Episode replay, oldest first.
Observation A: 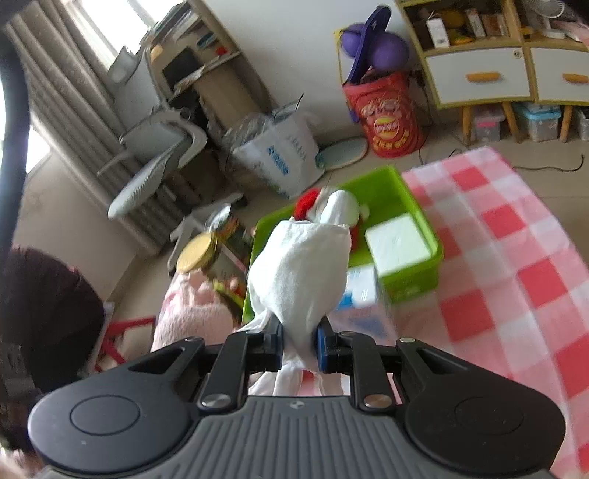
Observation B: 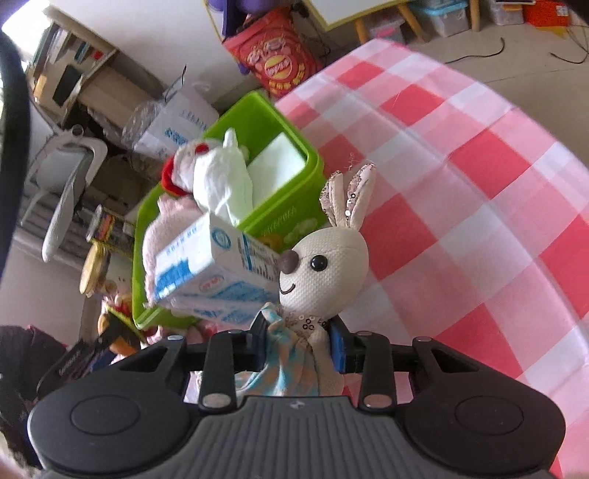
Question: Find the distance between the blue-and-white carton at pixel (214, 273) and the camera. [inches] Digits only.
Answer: 6.1

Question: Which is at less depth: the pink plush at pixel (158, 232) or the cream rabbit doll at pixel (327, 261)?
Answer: cream rabbit doll

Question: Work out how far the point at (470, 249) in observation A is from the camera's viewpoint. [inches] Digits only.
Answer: 12.0

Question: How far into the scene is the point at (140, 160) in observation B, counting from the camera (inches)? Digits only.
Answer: 47.2

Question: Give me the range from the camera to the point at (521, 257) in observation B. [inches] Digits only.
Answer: 5.5

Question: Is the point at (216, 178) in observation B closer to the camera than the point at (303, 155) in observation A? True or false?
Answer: True.

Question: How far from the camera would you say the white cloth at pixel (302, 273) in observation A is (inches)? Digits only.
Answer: 4.8

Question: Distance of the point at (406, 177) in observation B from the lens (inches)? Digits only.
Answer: 8.4

